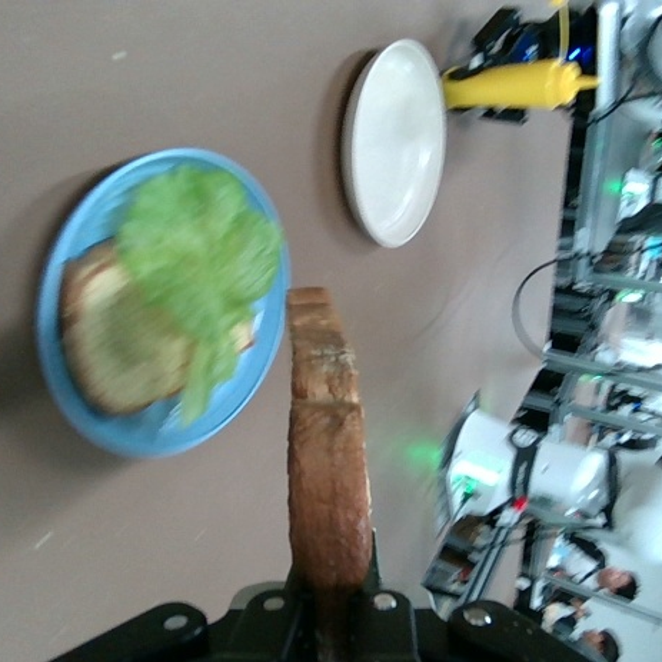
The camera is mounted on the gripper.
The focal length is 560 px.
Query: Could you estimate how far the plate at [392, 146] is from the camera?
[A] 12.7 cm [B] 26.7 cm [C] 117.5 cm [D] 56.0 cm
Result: [D] 56.0 cm
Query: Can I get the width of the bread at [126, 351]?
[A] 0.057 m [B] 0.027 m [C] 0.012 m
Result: [A] 0.057 m
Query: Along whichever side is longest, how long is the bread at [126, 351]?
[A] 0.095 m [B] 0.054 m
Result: [A] 0.095 m
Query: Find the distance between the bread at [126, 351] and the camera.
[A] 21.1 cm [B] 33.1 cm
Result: [B] 33.1 cm
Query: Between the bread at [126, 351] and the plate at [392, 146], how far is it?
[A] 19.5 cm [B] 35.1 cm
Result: [B] 35.1 cm
